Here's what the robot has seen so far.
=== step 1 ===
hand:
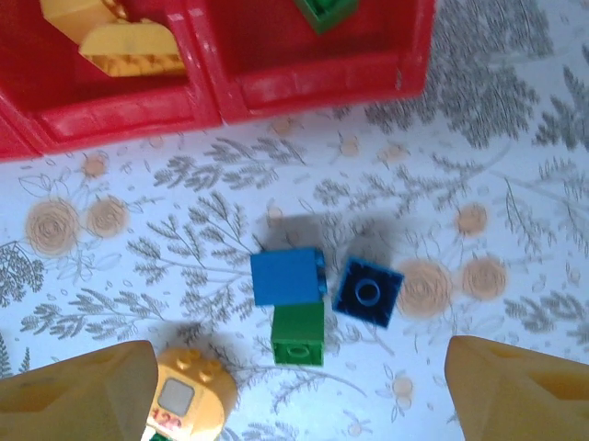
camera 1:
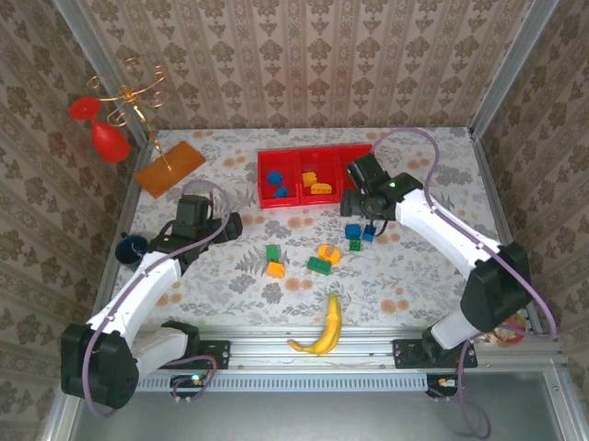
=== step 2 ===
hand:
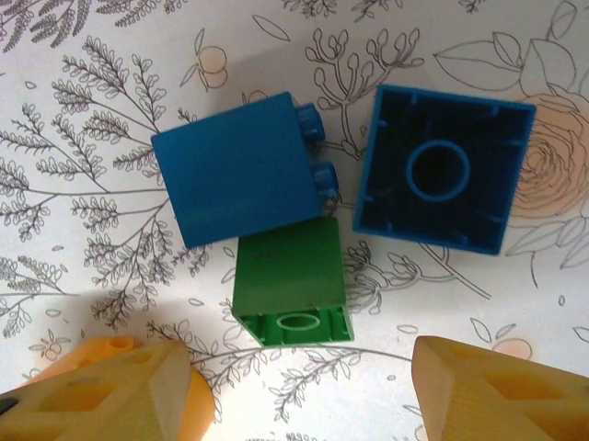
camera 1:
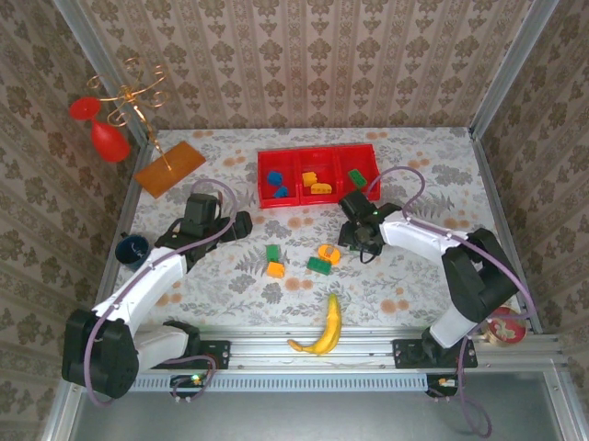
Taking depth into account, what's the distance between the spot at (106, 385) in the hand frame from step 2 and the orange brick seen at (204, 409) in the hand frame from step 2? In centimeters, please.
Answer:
The distance from the spot at (106, 385) in the hand frame from step 2 to the orange brick seen at (204, 409) in the hand frame from step 2 is 7.2 centimeters.
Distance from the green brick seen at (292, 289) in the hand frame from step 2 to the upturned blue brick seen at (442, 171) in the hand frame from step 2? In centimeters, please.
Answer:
Measured point to point, the upturned blue brick seen at (442, 171) in the hand frame from step 2 and the green brick seen at (292, 289) in the hand frame from step 2 are 4.8 centimeters apart.
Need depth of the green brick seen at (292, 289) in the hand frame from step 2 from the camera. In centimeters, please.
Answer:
The green brick seen at (292, 289) in the hand frame from step 2 lies at roughly 9.8 centimeters from the camera.
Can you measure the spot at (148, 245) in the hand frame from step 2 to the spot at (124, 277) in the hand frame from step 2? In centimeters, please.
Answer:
The Euclidean distance from the spot at (148, 245) in the hand frame from step 2 to the spot at (124, 277) in the hand frame from step 2 measures 1.7 centimeters.
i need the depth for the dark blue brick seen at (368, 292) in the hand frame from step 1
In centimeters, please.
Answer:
Seen from the camera, the dark blue brick seen at (368, 292) in the hand frame from step 1 lies at a depth of 20.2 centimeters.
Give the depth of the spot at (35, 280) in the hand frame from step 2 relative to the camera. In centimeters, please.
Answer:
The spot at (35, 280) in the hand frame from step 2 appears at a camera distance of 14.2 centimeters.
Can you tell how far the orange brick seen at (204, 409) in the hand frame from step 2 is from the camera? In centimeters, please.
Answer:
Measured from the camera, the orange brick seen at (204, 409) in the hand frame from step 2 is 13.2 centimeters away.
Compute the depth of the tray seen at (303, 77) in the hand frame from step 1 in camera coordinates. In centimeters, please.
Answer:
The depth of the tray seen at (303, 77) in the hand frame from step 1 is 20.2 centimeters.
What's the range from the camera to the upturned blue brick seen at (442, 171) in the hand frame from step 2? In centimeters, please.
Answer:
The upturned blue brick seen at (442, 171) in the hand frame from step 2 has a depth from the camera of 8.2 centimeters.
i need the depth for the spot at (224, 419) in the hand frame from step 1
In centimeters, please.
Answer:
The distance from the camera to the spot at (224, 419) in the hand frame from step 1 is 21.4 centimeters.
